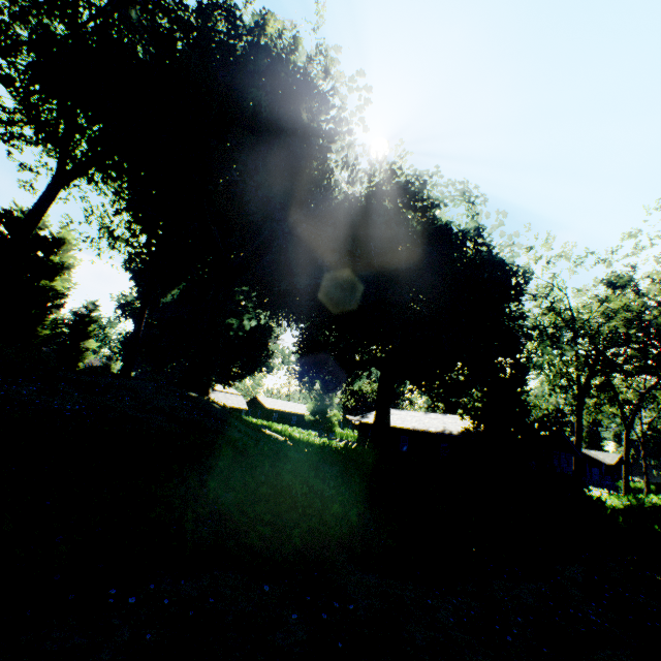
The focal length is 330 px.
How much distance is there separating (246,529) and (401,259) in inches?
768

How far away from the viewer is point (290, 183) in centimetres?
2097

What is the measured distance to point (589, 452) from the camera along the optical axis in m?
68.9

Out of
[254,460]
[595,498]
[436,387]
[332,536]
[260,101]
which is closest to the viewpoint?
[254,460]

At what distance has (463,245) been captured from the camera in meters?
25.8

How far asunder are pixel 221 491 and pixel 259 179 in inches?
726

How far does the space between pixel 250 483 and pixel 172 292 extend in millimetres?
27869

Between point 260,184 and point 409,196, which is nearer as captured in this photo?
point 260,184

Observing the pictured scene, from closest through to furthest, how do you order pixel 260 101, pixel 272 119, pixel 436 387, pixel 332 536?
pixel 332 536 < pixel 260 101 < pixel 272 119 < pixel 436 387

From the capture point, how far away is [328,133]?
22688mm

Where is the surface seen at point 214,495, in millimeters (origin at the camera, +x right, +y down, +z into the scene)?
(-1909, 2706, 5430)

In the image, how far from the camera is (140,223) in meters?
26.0

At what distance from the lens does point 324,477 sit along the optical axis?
23.1 feet

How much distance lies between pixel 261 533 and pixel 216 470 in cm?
191

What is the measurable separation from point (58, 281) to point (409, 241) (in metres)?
45.5

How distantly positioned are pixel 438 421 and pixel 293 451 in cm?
3296

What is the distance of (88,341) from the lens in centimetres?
5131

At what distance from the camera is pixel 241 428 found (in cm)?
1802

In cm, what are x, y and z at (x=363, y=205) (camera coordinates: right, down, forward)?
(236, -912, 2402)

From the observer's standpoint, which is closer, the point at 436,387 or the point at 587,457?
the point at 436,387

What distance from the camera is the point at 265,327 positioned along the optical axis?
53062 mm

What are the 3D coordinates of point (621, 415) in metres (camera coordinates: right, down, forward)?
(31.09, 9.11, 35.34)

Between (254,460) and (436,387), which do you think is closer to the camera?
(254,460)
